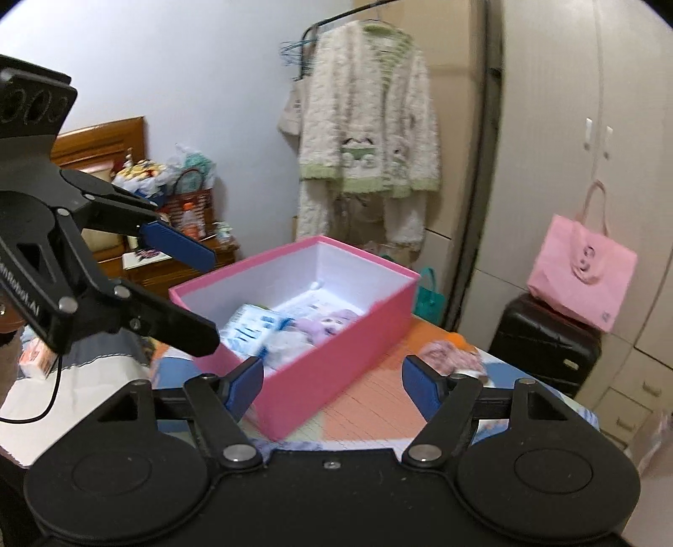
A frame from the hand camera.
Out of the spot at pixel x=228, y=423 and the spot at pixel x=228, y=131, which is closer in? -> The spot at pixel x=228, y=423.
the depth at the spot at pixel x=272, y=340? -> 382 mm.
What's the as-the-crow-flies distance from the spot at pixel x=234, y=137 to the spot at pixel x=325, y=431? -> 1369 mm.
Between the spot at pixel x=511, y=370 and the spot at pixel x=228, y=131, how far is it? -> 1417 mm.
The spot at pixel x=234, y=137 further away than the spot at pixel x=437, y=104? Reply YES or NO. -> YES.
